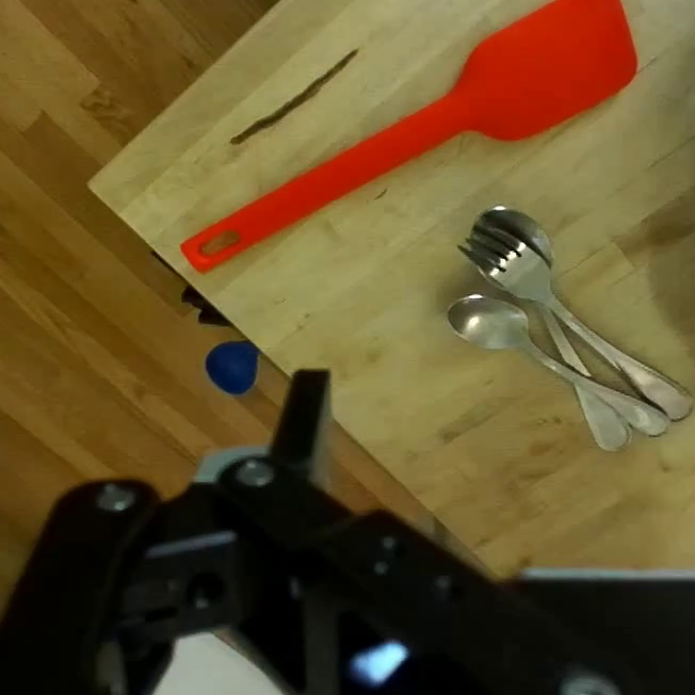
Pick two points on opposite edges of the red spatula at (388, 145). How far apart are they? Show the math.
Actual size ~ 25.8 cm
Edges: (181, 249), (628, 26)
Size in pixels = sqrt((628 - 181)**2 + (249 - 26)**2) = 500 px
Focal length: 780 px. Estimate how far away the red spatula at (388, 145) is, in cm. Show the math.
Depth = focal length * actual size / size in pixels = 780 * 25.8 / 500 = 40.2 cm
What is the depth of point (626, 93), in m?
0.39
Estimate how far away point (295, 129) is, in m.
0.41
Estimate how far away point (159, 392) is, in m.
1.58
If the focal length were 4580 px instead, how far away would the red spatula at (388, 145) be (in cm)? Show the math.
Depth = focal length * actual size / size in pixels = 4580 * 25.8 / 500 = 236.3 cm
